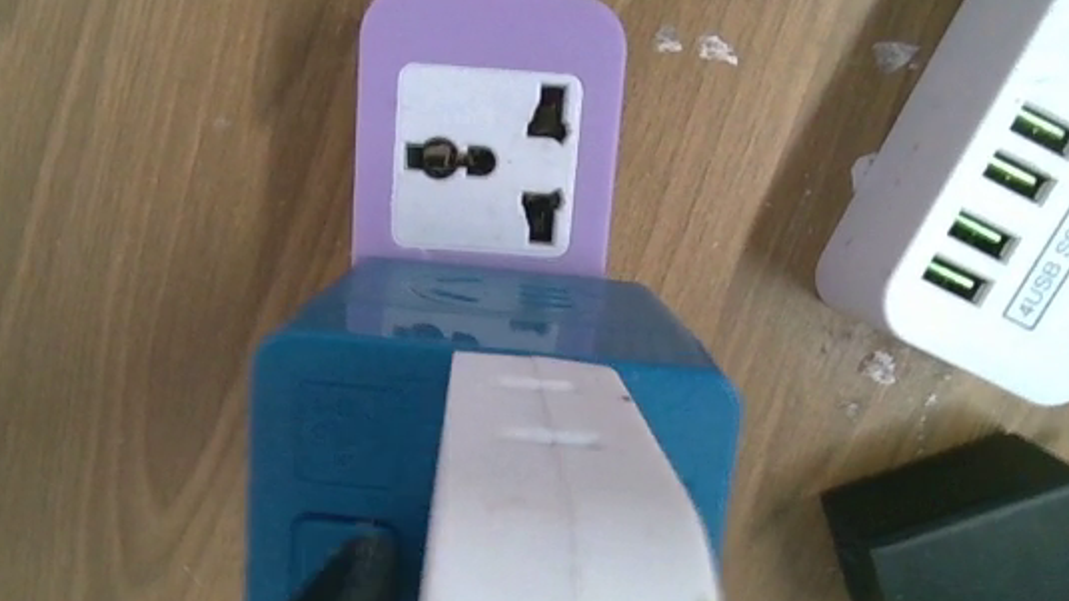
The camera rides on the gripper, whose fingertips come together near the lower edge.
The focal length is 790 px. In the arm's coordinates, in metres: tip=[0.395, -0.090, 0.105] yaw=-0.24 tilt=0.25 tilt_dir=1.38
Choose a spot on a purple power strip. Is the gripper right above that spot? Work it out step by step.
Purple power strip: pixel (418, 22)
Where the gripper would land: (490, 370)
Gap right in the picture ≈ -0.012 m
Gap up in the picture ≈ 0.074 m
Picture right, in the arm's axes = (cos(yaw), sin(yaw)) = (cos(-0.24), sin(-0.24)) = (0.971, -0.238)
Picture up, in the arm's axes = (-sin(yaw), cos(yaw)) = (0.238, 0.971)
Move = gap right * picture right + gap up * picture up = -0.012 * (0.971, -0.238) + 0.074 * (0.238, 0.971) = (0.006, 0.075) m
Goal = tip + move = (0.395, -0.090) + (0.006, 0.075) = (0.401, -0.015) m
Length of the move = sqrt(0.006^2 + 0.075^2) = 0.075 m
Lined up (within 0.02 m)? 0.075 >= 0.02, so no
